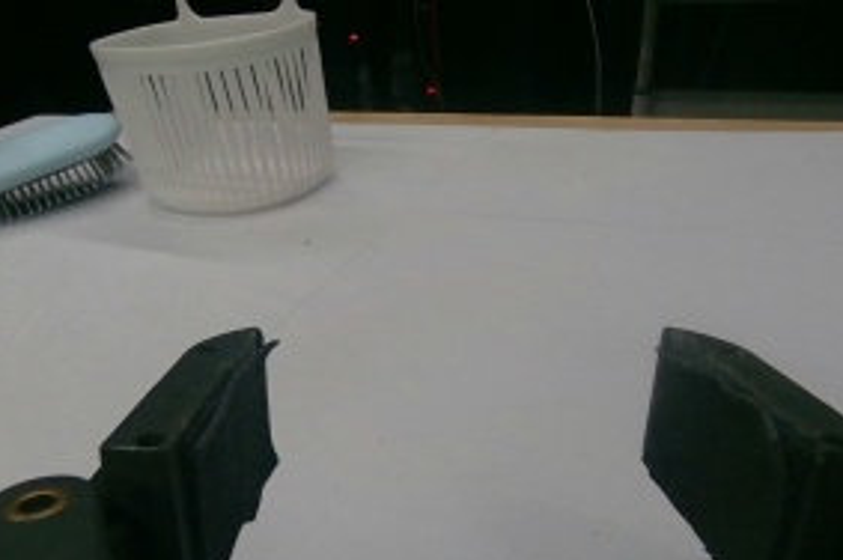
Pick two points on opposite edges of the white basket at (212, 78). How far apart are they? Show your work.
Physical size ≈ 11.4 cm
Edges: (121, 118), (322, 90)
Apparent size = √((322 − 121)² + (118 − 90)²) = 203 px
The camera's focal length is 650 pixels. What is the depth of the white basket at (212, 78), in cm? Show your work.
Distance = focal length × physical size ÷ apparent size = 650 × 11.4 ÷ 203 = 36.5 cm
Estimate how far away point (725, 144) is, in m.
0.387
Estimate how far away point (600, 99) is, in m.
1.598
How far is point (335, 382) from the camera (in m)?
0.237
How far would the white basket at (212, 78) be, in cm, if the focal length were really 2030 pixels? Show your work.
Distance = focal length × physical size ÷ apparent size = 2030 × 11.4 ÷ 203 = 114.0 cm
